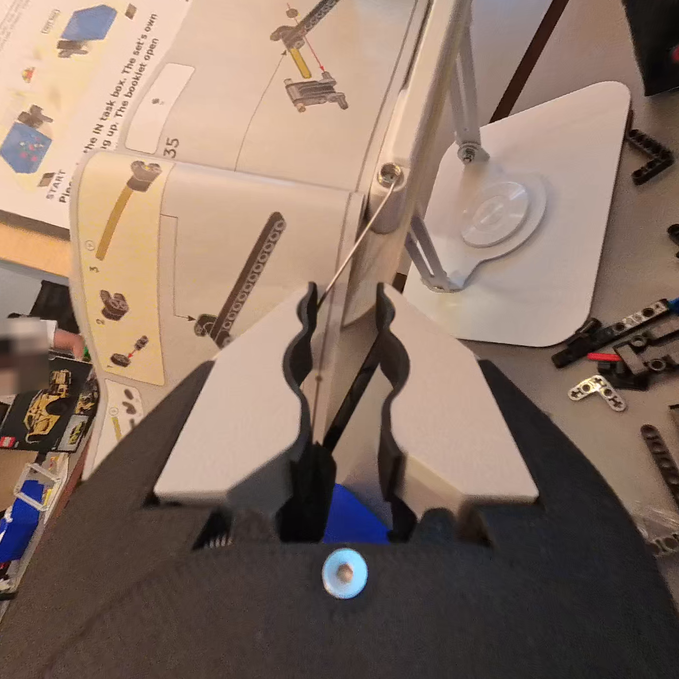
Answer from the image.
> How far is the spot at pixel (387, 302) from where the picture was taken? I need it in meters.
About 0.119 m
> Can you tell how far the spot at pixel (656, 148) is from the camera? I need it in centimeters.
About 23.1 cm
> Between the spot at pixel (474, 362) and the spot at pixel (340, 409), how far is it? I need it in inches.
About 12.0 in
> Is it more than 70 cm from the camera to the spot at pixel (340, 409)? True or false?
False
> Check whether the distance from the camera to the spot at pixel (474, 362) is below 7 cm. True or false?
False
